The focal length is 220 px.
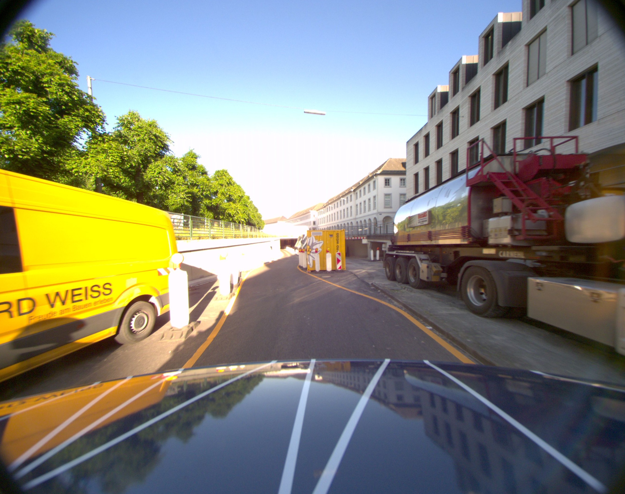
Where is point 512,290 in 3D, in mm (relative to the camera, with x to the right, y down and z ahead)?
(3238, 660, 3573)

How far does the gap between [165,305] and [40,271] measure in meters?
1.73

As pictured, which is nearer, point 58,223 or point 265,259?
point 58,223

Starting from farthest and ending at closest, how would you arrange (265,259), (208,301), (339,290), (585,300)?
(265,259) → (339,290) → (208,301) → (585,300)

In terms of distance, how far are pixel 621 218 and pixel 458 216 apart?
248 centimetres

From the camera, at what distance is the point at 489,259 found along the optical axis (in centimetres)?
477

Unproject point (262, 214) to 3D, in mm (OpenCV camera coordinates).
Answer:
(-15804, -10828, 67866)

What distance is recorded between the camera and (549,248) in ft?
11.4

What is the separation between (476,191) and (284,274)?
11.4m

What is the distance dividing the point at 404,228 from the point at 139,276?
8151 mm

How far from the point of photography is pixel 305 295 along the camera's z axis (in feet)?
25.5

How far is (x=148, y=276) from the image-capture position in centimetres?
411

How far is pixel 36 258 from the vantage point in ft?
8.37

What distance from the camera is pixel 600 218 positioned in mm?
2899

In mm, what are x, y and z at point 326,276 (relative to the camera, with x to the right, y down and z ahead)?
(750, 1534, 12661)

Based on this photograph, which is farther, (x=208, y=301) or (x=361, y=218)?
(x=361, y=218)

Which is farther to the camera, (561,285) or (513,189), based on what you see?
(513,189)

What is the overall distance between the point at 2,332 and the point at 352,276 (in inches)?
448

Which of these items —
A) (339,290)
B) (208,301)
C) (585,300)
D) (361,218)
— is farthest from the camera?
(361,218)

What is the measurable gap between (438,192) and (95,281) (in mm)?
8136

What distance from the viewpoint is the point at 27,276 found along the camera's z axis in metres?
2.46

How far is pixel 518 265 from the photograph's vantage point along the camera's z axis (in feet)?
13.3

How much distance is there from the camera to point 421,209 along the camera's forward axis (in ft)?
23.6
